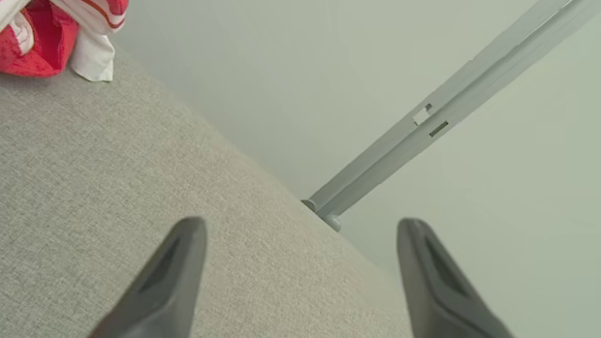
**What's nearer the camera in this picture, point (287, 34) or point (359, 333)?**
point (359, 333)

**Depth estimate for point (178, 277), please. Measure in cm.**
9

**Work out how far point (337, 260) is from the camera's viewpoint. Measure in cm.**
48

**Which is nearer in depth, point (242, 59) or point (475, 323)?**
point (475, 323)

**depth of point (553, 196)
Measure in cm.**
82

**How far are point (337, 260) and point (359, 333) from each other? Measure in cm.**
8

